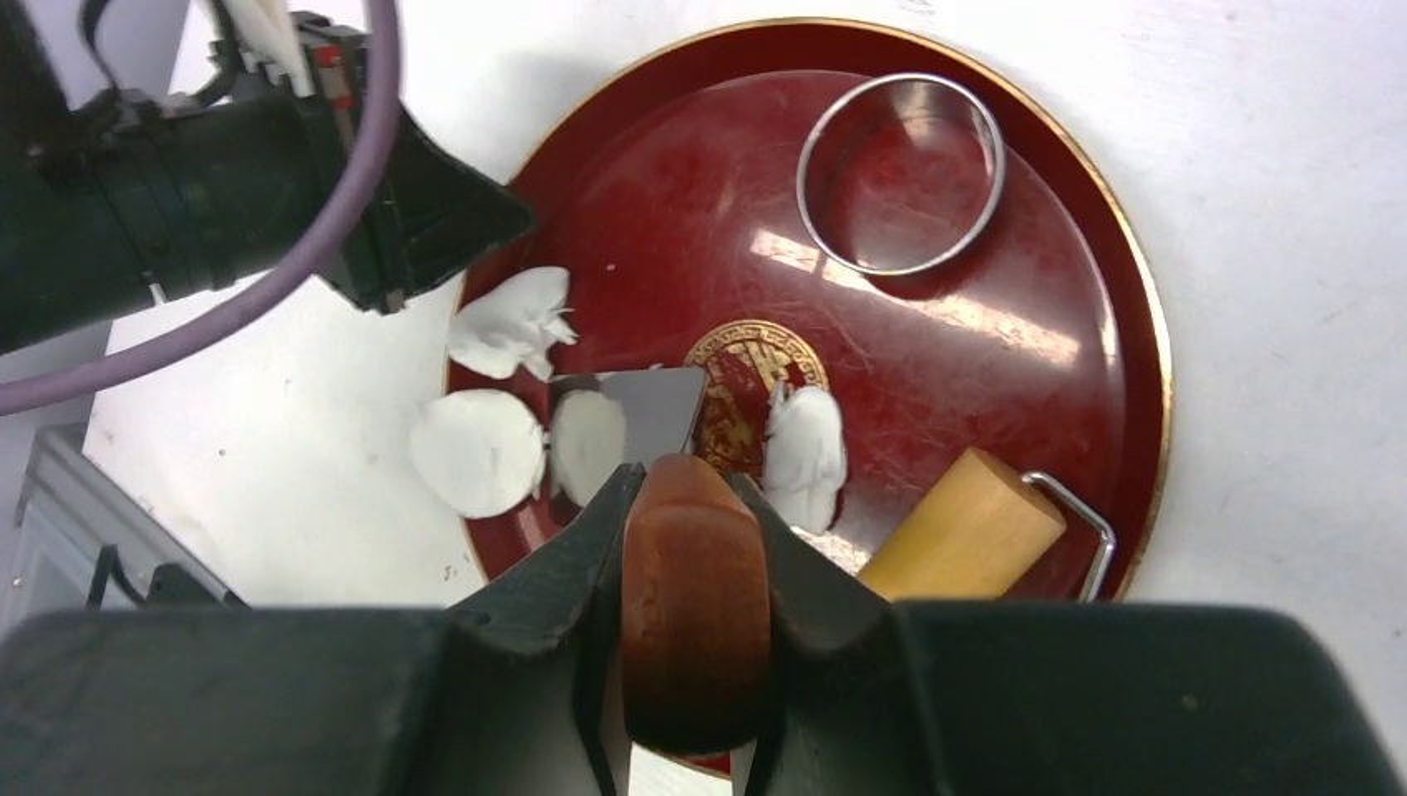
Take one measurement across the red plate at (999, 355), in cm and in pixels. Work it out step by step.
Actual size: about 26.9 cm
Edges: (577, 108), (1167, 447)
Size in pixels = sqrt((1167 - 577)^2 + (447 - 108)^2) = 680 px
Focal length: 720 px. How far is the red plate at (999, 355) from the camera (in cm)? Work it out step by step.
Depth = focal length * actual size / size in pixels = 720 * 26.9 / 680 = 28.5 cm
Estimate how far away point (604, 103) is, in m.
0.321
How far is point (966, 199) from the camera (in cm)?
26.6
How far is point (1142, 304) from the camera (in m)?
0.233
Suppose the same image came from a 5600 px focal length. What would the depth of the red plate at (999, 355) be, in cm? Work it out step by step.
Depth = focal length * actual size / size in pixels = 5600 * 26.9 / 680 = 221.5 cm
